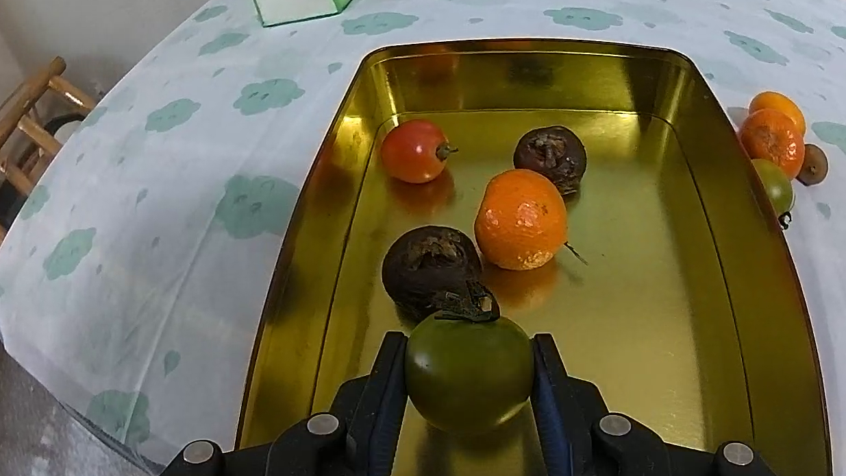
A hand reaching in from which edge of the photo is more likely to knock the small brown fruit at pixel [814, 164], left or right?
right
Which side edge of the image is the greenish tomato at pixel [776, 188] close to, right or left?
right
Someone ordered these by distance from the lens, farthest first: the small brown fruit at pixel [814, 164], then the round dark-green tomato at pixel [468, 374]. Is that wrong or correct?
correct
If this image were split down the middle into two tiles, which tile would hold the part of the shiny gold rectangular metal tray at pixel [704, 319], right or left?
right
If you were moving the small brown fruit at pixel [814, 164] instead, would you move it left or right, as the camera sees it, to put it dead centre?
left
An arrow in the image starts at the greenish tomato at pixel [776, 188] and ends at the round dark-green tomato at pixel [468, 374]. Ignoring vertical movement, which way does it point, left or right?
left
